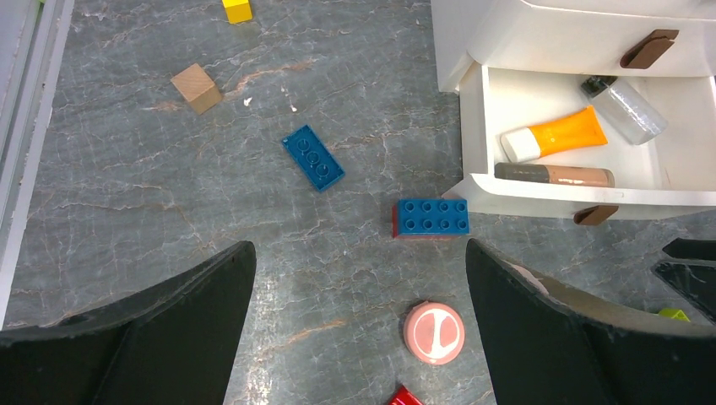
the blue brick at column 324, row 172 left or right of hand:
Left.
the orange tube left or right of hand:
Right.
the pink disc left or right of hand:
Right.
the drawer at column 662, row 169 left or right of hand:
Right.
the drawer at column 662, row 169 camera distance:
0.398 metres.
